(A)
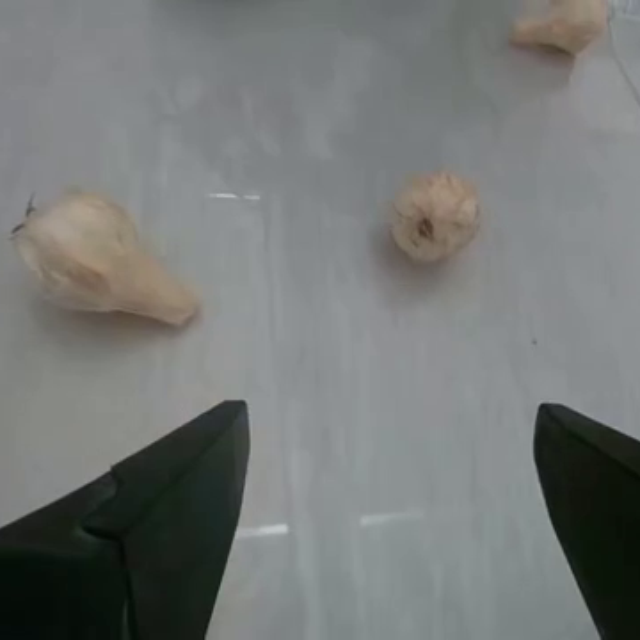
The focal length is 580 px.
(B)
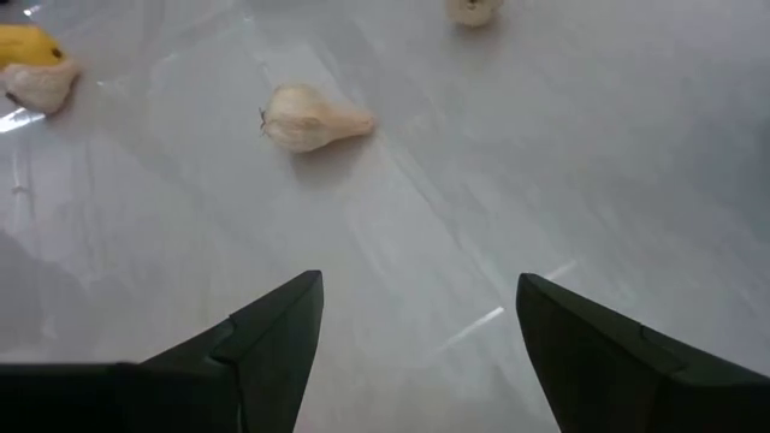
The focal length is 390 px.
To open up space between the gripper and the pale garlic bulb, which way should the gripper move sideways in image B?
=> Right.
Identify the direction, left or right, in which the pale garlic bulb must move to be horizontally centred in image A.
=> Left.
